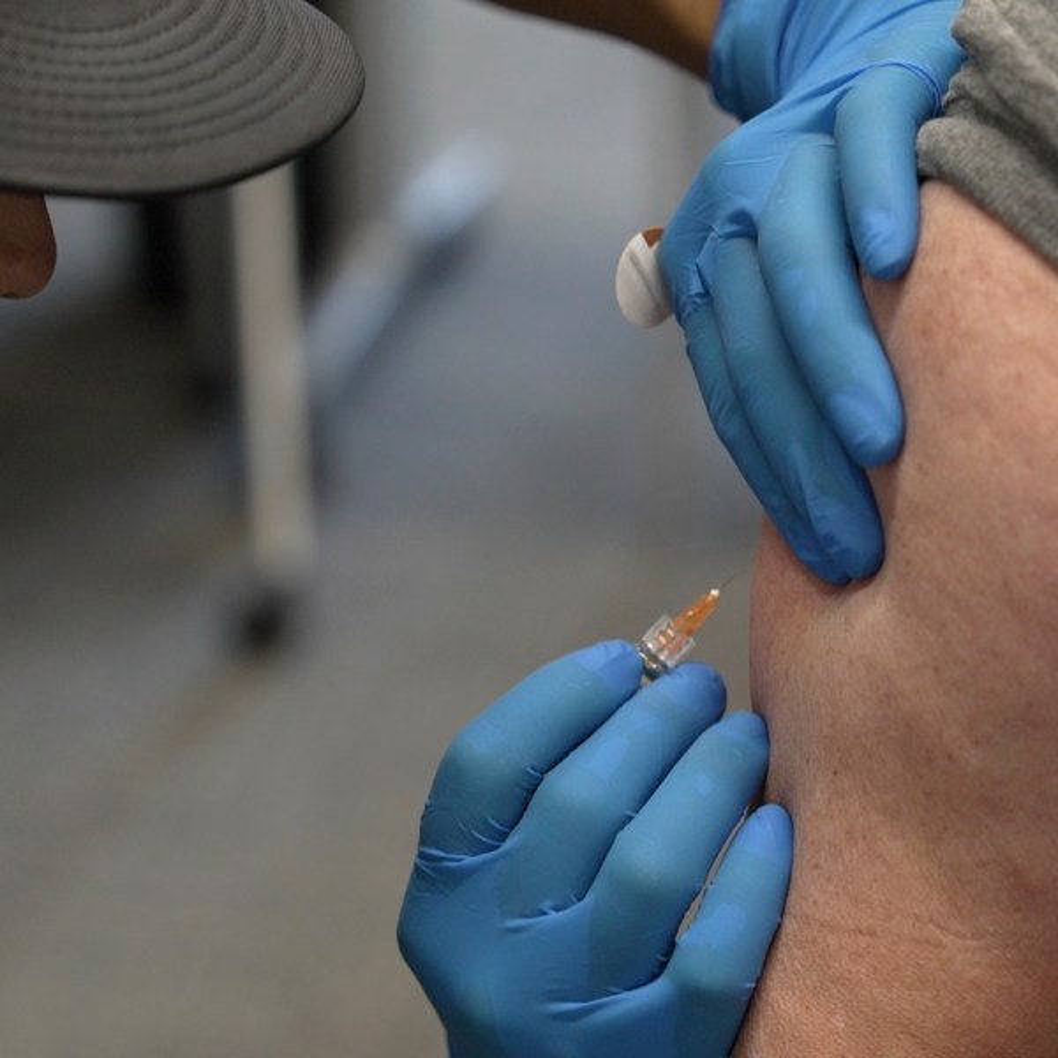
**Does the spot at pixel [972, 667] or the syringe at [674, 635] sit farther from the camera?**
In terms of distance to the camera, between the spot at pixel [972, 667] and the syringe at [674, 635] the larger belongs to the syringe at [674, 635].

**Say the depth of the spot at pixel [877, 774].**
The z-distance from the camera to the spot at pixel [877, 774] is 56 centimetres.

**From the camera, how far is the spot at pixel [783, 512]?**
From where the picture was taken, the spot at pixel [783, 512] is about 59 centimetres away.

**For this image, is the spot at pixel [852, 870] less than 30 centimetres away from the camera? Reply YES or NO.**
NO

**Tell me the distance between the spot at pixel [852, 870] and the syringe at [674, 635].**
Between the spot at pixel [852, 870] and the syringe at [674, 635], the distance is 9 centimetres.

